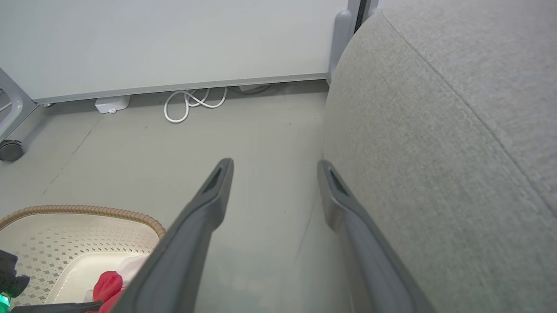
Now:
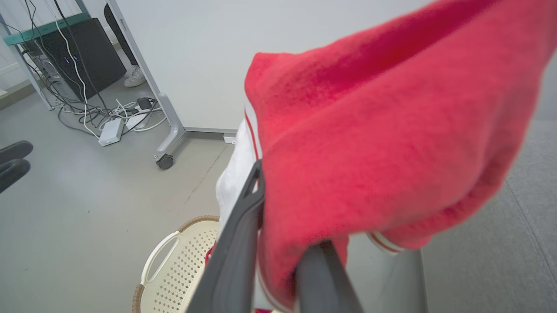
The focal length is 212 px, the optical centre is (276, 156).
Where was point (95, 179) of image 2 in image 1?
out of view
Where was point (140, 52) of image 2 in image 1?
out of view
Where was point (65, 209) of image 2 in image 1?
out of view
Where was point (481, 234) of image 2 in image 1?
[389, 135]
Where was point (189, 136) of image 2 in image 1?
[49, 113]
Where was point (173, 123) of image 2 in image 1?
[13, 94]
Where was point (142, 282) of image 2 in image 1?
out of view
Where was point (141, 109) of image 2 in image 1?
out of view
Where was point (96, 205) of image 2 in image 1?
out of view
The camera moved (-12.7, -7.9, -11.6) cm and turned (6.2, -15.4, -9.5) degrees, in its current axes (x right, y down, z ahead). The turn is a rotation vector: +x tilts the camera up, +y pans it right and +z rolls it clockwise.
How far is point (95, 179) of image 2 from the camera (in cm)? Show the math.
Match in image 1: out of view, so can't triangulate
Depth by eye ≈ 87.2 cm
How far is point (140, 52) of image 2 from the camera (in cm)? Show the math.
Match in image 1: out of view, so can't triangulate
Depth by eye ≈ 72.3 cm
